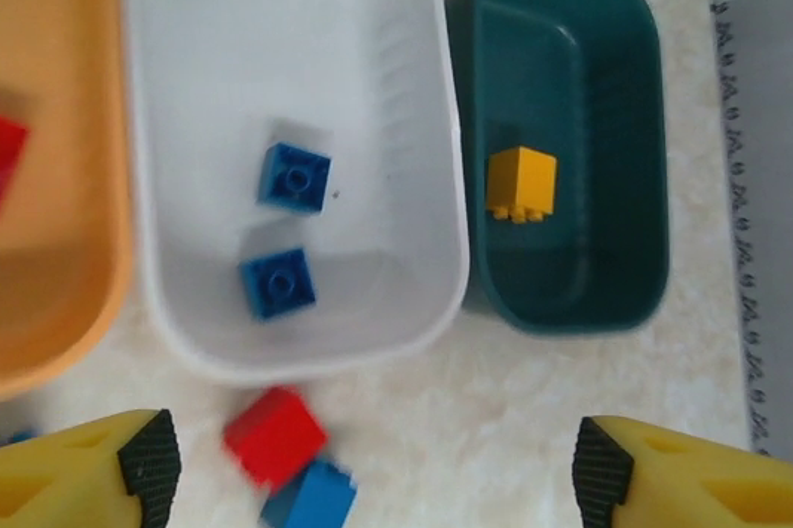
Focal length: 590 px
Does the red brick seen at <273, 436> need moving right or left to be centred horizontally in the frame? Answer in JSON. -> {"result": "right"}
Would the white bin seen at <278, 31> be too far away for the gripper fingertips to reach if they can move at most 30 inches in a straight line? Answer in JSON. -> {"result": false}
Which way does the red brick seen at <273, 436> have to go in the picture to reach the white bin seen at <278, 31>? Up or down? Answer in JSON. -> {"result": "up"}
